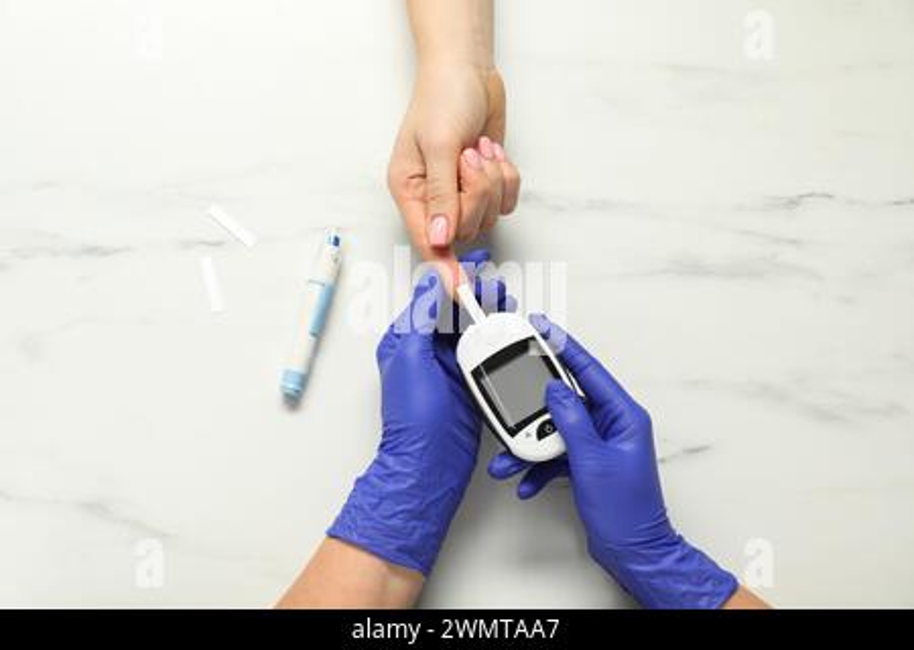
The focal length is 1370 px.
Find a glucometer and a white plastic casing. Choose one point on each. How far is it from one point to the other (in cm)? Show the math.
Glucometer: at (510, 378), depth ≈ 84.5 cm
White plastic casing: at (490, 346), depth ≈ 84.1 cm
Difference in the image plane ≈ 2.4 cm
Depth difference = 84.5 − 84.1 = 0.4 cm
Straight-line distance = √(difference in the image plane² + depth difference²) = √(2.4² + 0.4²) = 2.4 cm
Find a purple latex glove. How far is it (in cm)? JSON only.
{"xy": [421, 429], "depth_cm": 86.4}
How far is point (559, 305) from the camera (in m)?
0.912
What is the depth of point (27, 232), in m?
0.905
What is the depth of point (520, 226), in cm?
91.9
